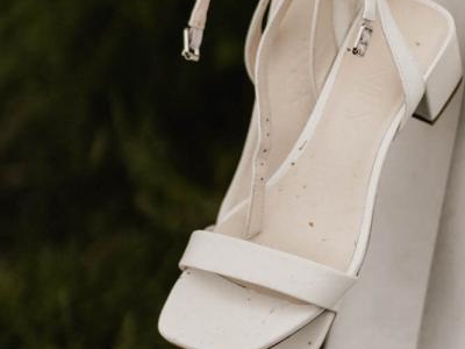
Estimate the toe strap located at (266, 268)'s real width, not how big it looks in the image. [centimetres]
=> 2.2
